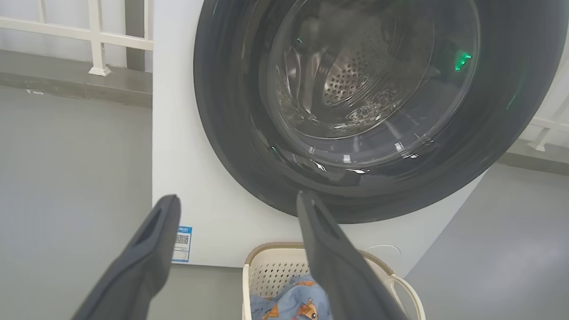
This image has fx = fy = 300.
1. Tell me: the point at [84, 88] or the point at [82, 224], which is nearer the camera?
the point at [82, 224]
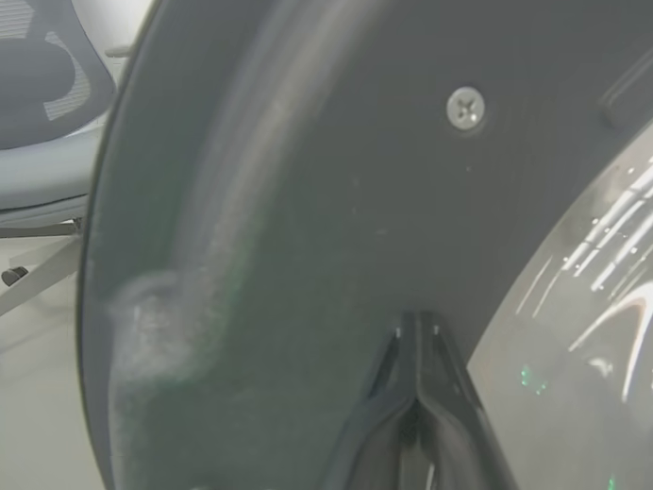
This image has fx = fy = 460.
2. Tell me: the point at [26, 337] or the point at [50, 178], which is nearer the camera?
the point at [50, 178]
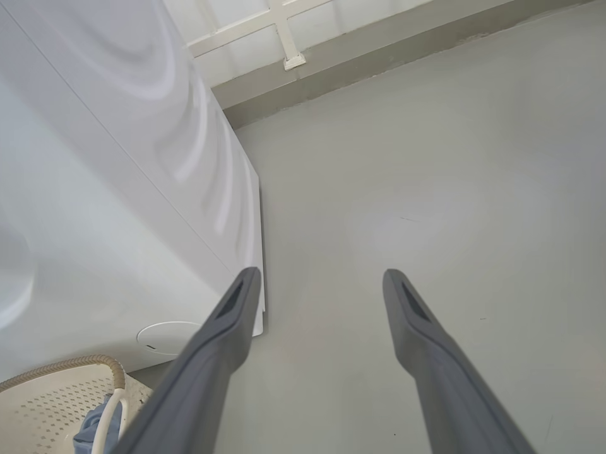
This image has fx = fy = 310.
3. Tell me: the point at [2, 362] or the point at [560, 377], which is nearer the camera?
the point at [560, 377]
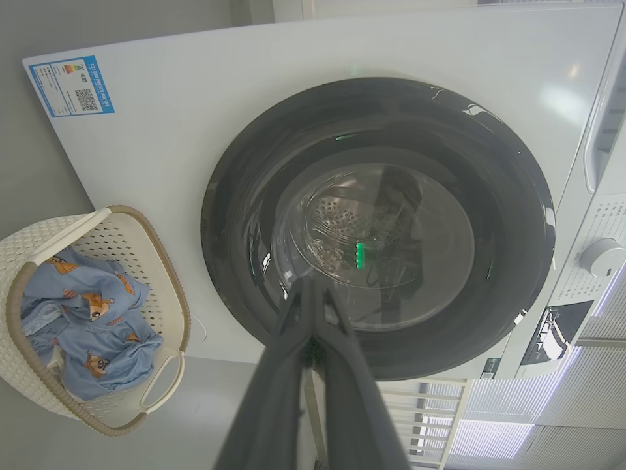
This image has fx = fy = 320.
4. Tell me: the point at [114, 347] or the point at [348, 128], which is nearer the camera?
the point at [348, 128]
